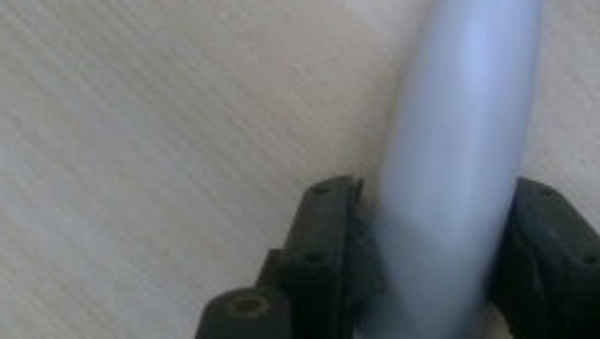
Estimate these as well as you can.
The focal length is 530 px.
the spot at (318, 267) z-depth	7 centimeters
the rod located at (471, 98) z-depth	8 centimeters
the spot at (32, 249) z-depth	13 centimeters
